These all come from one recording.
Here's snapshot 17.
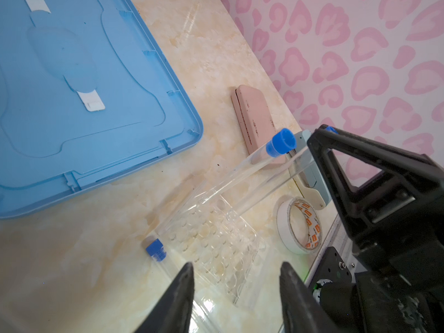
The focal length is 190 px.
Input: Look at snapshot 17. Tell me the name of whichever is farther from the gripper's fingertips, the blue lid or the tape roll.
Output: the tape roll
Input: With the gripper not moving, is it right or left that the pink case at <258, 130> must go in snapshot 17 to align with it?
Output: left
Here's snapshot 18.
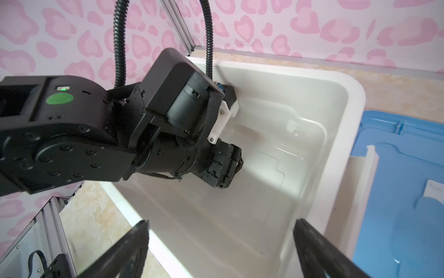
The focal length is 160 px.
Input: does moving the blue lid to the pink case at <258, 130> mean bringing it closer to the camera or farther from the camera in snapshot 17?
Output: farther
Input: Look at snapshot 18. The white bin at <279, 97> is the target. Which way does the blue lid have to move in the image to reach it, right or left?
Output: left
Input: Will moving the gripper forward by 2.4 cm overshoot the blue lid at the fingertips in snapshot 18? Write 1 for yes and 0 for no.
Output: 0
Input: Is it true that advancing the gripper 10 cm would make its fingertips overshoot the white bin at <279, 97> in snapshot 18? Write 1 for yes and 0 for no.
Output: 0
